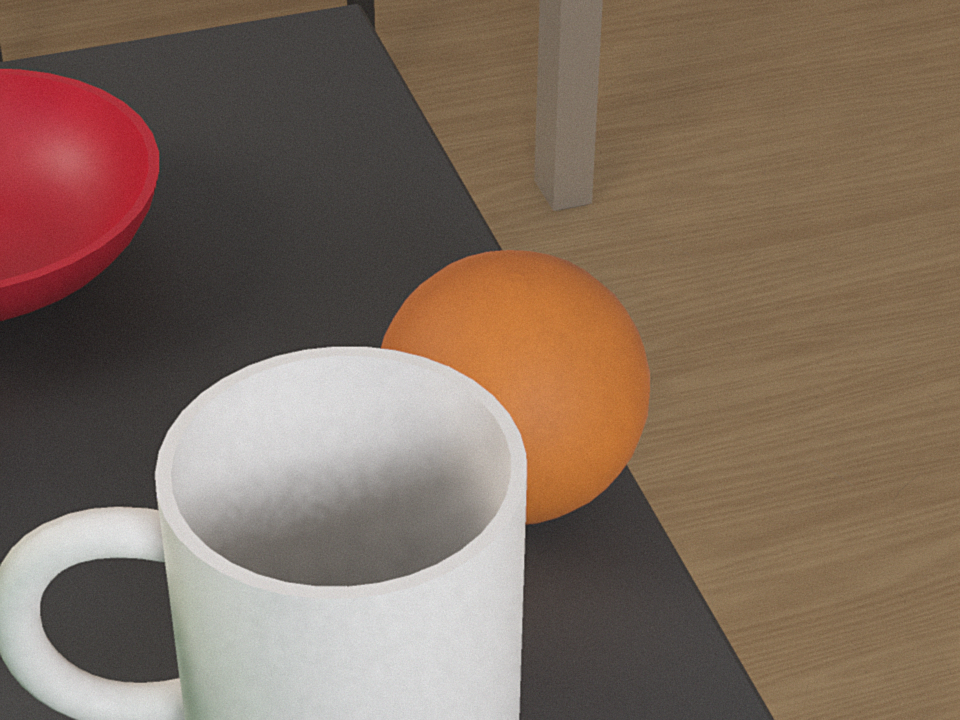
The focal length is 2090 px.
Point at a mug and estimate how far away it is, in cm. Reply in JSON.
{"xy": [317, 514], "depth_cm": 45.9}
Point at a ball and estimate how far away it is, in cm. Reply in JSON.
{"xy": [539, 364], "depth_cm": 47.5}
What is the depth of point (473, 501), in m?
0.44
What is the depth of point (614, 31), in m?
2.29
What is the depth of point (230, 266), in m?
0.60
